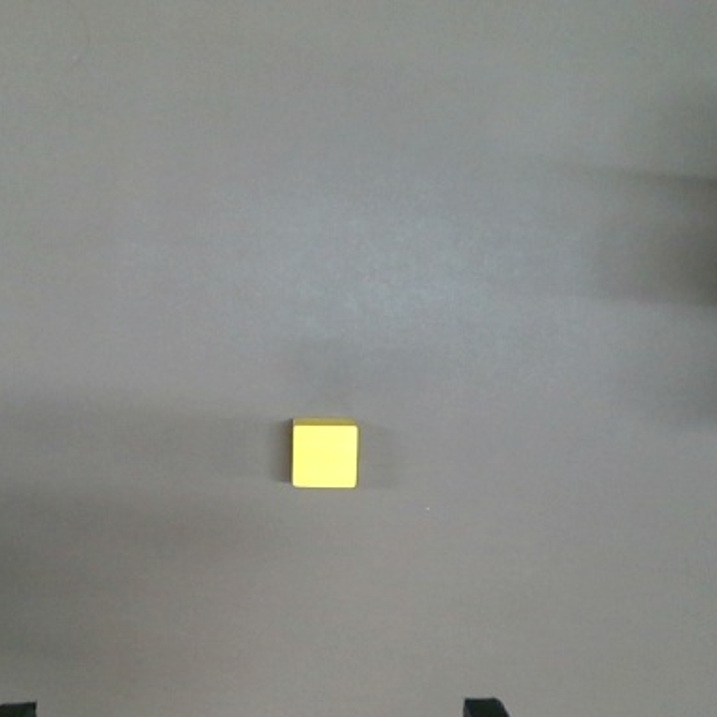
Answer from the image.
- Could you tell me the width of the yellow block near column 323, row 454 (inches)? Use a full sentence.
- Side to side, the width of the yellow block near column 323, row 454 is about 2.1in.
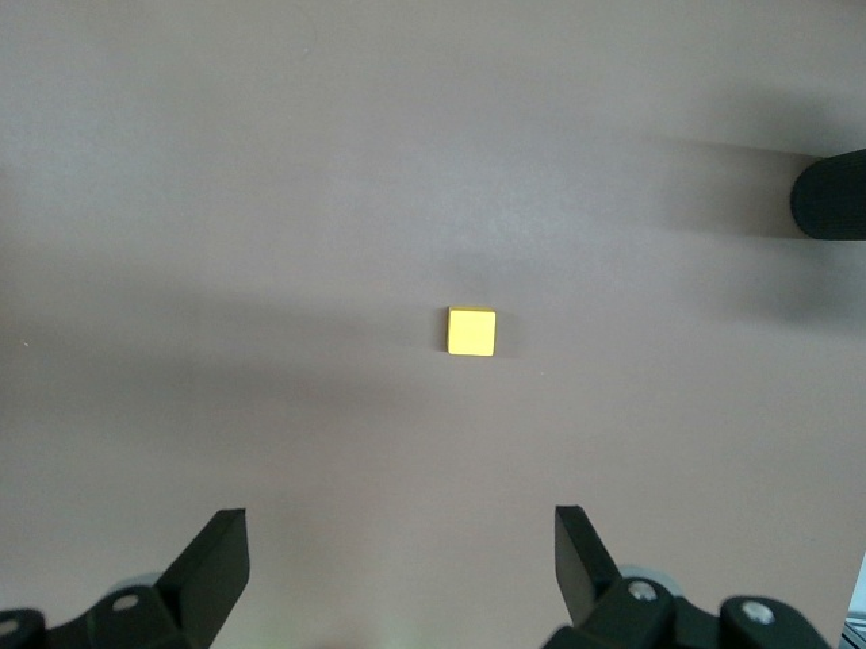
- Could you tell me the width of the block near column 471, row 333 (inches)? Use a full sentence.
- Side to side, the width of the block near column 471, row 333 is about 2.1in.
